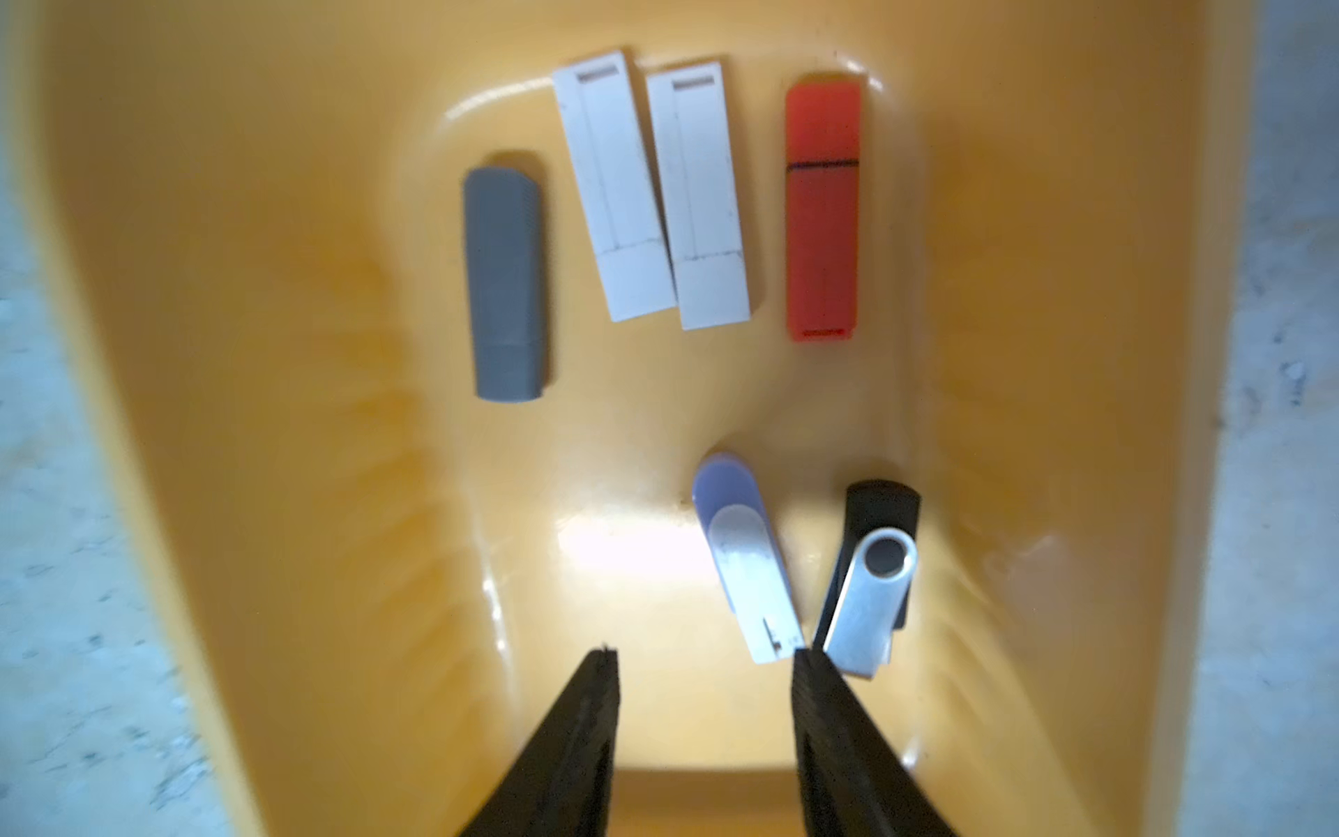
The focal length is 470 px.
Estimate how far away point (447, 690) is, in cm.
13.6
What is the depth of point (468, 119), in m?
0.120
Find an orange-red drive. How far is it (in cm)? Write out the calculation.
Location: (820, 102)
Opposite edges: (786, 210), (857, 210)
Span in pixels = 857 − 786 = 71 px
True span ≈ 1.6 cm
Distance = focal length × true span / span in pixels = 470 × 1.6 / 71 = 10.6 cm
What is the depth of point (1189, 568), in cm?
6.6
